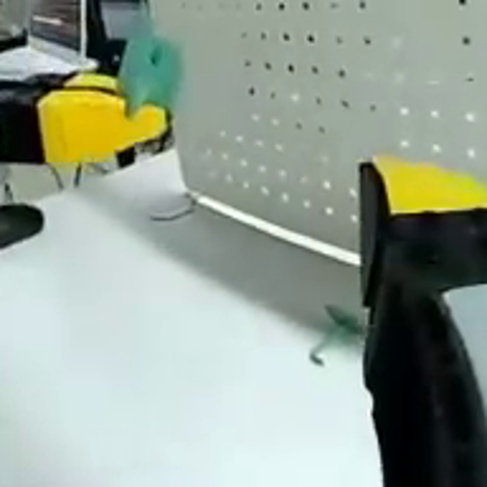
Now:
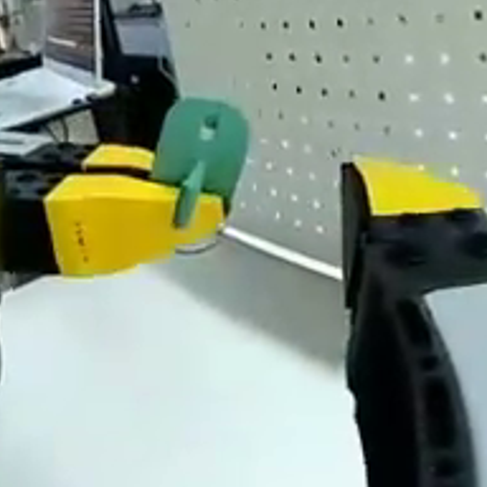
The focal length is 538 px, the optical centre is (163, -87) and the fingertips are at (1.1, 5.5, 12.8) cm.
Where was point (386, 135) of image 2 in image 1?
[371, 114]
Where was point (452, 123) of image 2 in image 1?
[433, 102]
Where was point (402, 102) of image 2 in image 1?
[384, 83]
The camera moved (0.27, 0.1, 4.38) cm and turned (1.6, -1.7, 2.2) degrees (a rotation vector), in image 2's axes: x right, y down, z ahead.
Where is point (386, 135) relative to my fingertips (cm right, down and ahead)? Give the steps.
Match in image 1: (371, 114)
Lens distortion: too large to triangulate
Depth by eye ≈ 31.7 cm
Right of the camera ≈ 15.0 cm
Down from the camera ≈ 14.9 cm
Offset = (right, down, depth) - fingertips = (15.0, 14.9, 31.7) - (1.1, 5.5, 12.8) = (13.9, 9.4, 18.9) cm
Is that point where the fingertips would close? no
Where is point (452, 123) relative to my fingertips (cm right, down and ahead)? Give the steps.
Match in image 1: (433, 102)
Lens distortion: too large to triangulate
Depth by eye ≈ 27.5 cm
Right of the camera ≈ 17.6 cm
Down from the camera ≈ 12.7 cm
Offset = (right, down, depth) - fingertips = (17.6, 12.7, 27.5) - (1.1, 5.5, 12.8) = (16.5, 7.2, 14.7) cm
Is that point where the fingertips would close? no
